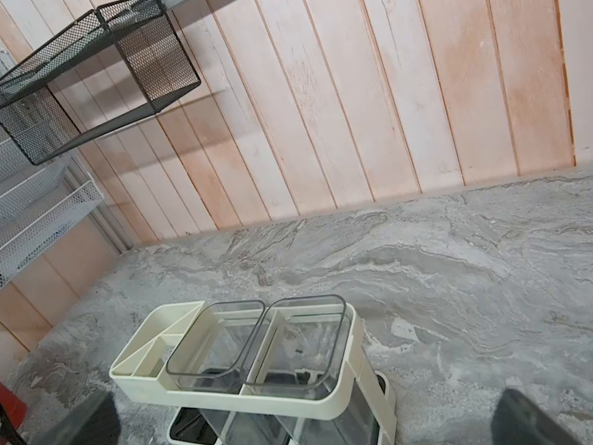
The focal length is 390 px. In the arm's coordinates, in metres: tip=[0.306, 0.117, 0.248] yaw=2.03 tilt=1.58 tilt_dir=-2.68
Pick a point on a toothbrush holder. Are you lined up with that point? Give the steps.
Toothbrush holder: pixel (150, 349)
Going straight down, the gripper lands: below the picture
Offset right in the picture ≈ -0.221 m
Offset up in the picture ≈ 0.207 m
Picture right, in the arm's axes = (cos(yaw), sin(yaw)) = (cos(2.03), sin(2.03)) = (-0.443, 0.896)
Picture up, in the arm's axes = (-sin(yaw), cos(yaw)) = (-0.896, -0.443)
Move = offset right · picture right + offset up · picture up = -0.221 · (-0.443, 0.896) + 0.207 · (-0.896, -0.443) = (-0.088, -0.290) m
Goal = tip + move = (0.306, 0.117) + (-0.088, -0.290) = (0.218, -0.173) m
Distance to move = √((-0.088)² + (-0.290)²) = 0.303 m
Lined up (within 0.02 m)? 0.303 ≥ 0.02, so no
